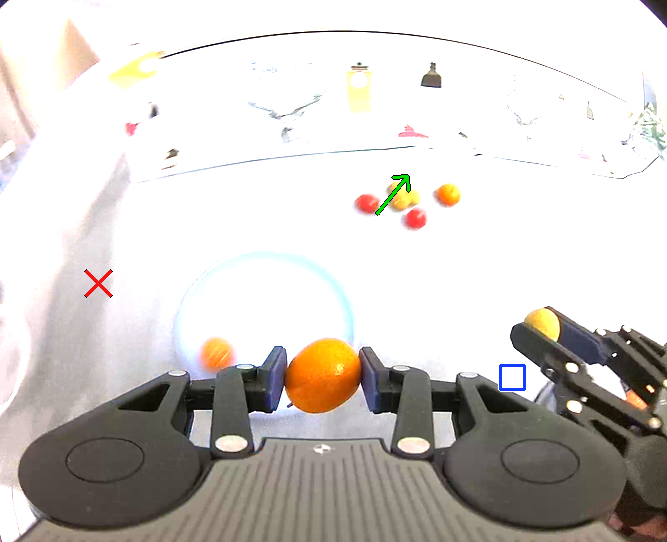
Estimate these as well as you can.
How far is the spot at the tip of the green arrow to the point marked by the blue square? About 34.9 centimetres.
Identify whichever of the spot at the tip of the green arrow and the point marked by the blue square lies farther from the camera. The spot at the tip of the green arrow.
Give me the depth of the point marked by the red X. About 31.1 centimetres.
